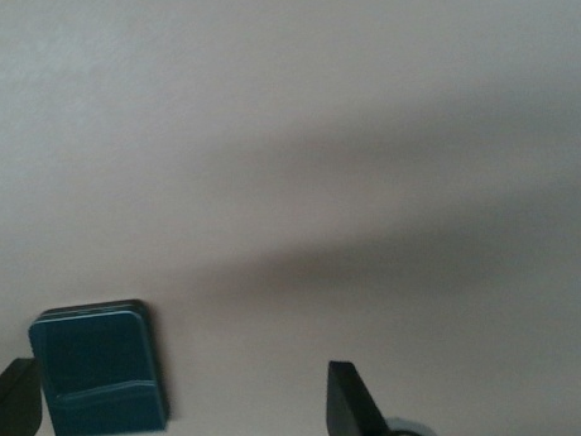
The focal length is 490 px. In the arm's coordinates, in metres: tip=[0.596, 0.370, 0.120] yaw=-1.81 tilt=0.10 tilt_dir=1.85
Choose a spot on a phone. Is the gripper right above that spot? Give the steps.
Phone: at (101, 373)
Where the gripper would land: (219, 260)
Error right in the picture ≈ -0.071 m
Error up in the picture ≈ -0.068 m
Picture right, in the arm's axes = (cos(yaw), sin(yaw)) = (cos(-1.81), sin(-1.81)) = (-0.237, -0.972)
Picture up, in the arm's axes = (-sin(yaw), cos(yaw)) = (0.972, -0.237)
Move = error right × picture right + error up × picture up = -0.071 × (-0.237, -0.972) + (-0.068) × (0.972, -0.237) = (-0.049, 0.085) m
Goal = tip + move = (0.596, 0.370) + (-0.049, 0.085) = (0.547, 0.455) m
Length of the move = √((-0.049)² + 0.085²) = 0.098 m
Lined up (within 0.02 m)? 0.098 ≥ 0.02, so no
